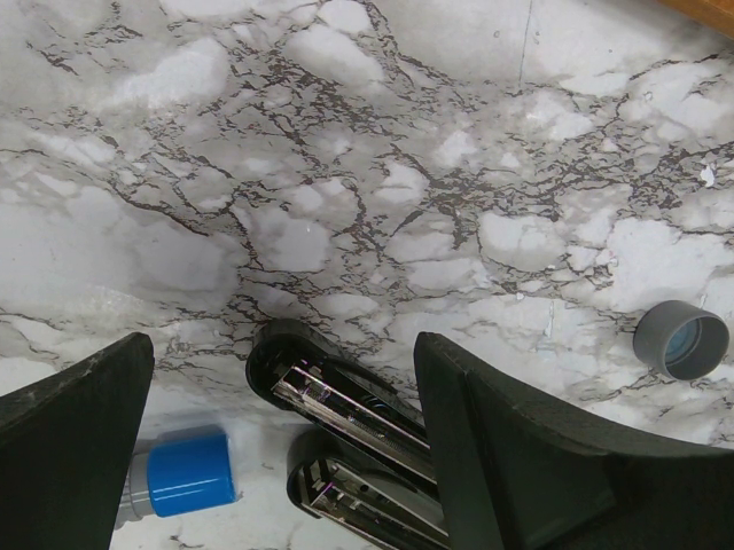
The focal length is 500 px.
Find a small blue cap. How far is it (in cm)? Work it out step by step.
Position in the image: (188, 466)
Endpoints: (148, 483), (229, 468)
Size in pixels = sqrt((229 - 148)^2 + (483 - 468)^2) = 82 px
Real size ≈ 3.1 cm
Depth = focal length * real size / size in pixels = 500 * 3.1 / 82 = 18.9 cm
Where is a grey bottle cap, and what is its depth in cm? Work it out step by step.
Position in the image: (681, 338)
Endpoints: (641, 320), (720, 360)
Size in pixels = sqrt((720 - 641)^2 + (360 - 320)^2) = 89 px
Real size ≈ 3.7 cm
Depth = focal length * real size / size in pixels = 500 * 3.7 / 89 = 20.8 cm
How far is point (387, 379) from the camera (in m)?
0.21
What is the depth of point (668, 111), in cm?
19.4
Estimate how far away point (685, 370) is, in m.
0.22
